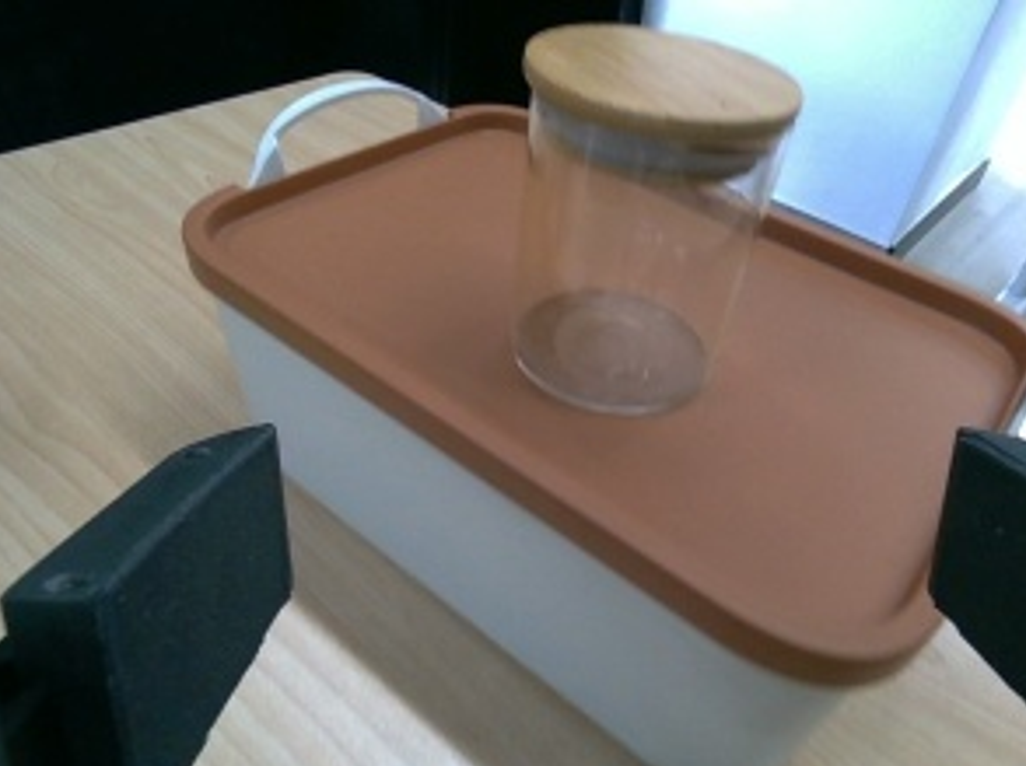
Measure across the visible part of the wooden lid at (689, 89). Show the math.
True size ≈ 6.2 cm
Endpoints: (528, 58), (796, 111)
Size in pixels = √((796 - 528)² + (111 - 58)²) = 273 px
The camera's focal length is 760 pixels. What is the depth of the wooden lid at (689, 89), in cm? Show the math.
Depth = focal length × true size / size in pixels = 760 × 6.2 / 273 = 17.3 cm
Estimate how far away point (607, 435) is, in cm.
20.7
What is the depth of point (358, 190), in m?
0.293
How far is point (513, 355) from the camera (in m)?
0.229
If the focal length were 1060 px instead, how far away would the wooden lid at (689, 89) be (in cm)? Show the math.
Depth = focal length × true size / size in pixels = 1060 × 6.2 / 273 = 24.1 cm
